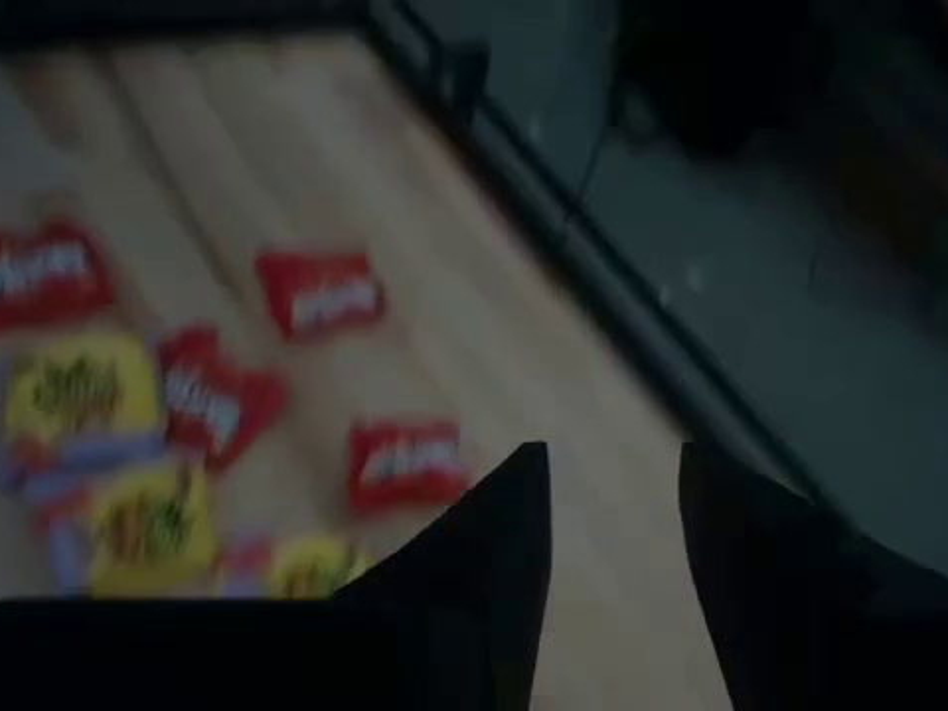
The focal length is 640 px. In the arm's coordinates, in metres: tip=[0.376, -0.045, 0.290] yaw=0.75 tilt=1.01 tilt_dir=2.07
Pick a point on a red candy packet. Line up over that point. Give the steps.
Red candy packet: pixel (12, 283)
Going straight down, the gripper lands at: (373, 693)
Offset right in the picture ≈ -0.239 m
Offset up in the picture ≈ 0.195 m
Picture right, in the arm's axes = (cos(yaw), sin(yaw)) = (cos(0.75), sin(0.75)) = (0.732, 0.682)
Picture up, in the arm's axes = (-sin(yaw), cos(yaw)) = (-0.682, 0.732)
Move = offset right · picture right + offset up · picture up = -0.239 · (0.732, 0.682) + 0.195 · (-0.682, 0.732) = (-0.308, -0.020) m
New position = tip + move = (0.376, -0.045) + (-0.308, -0.020) = (0.068, -0.065) m
Distance to move = √((-0.308)² + (-0.020)²) = 0.309 m
Lined up before moving (within 0.02 m)? 0.309 ≥ 0.02, so no
